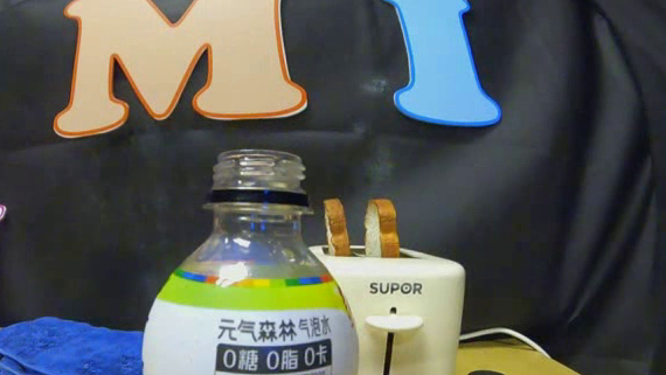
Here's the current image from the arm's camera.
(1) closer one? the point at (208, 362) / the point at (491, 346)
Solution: The point at (208, 362).
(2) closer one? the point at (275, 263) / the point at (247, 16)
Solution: The point at (275, 263).
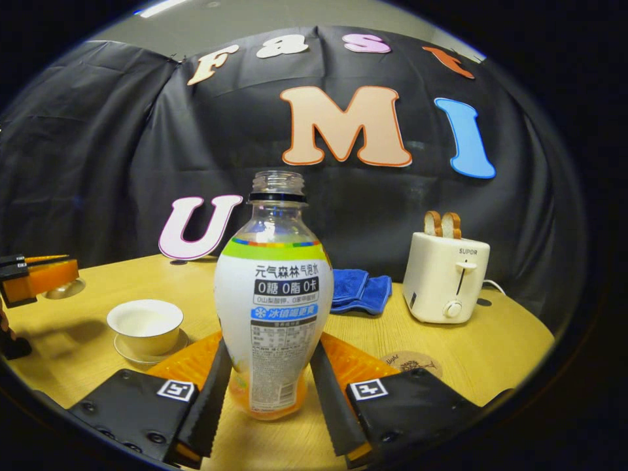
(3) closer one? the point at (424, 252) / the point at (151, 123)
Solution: The point at (424, 252).
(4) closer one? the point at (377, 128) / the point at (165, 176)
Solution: The point at (377, 128).
